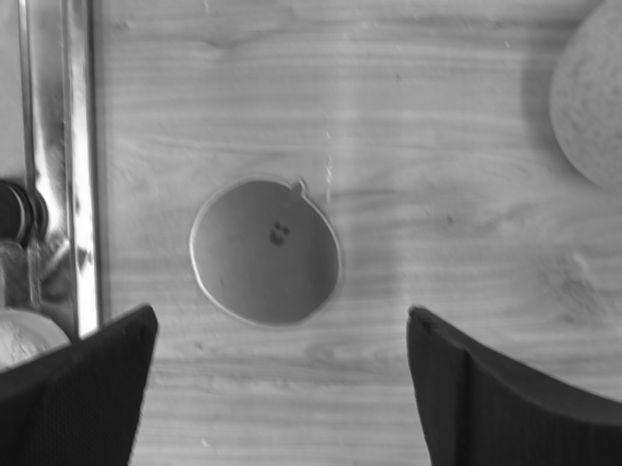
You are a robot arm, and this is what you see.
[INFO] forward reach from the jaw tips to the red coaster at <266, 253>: 9 centimeters
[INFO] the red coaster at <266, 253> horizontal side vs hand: Left
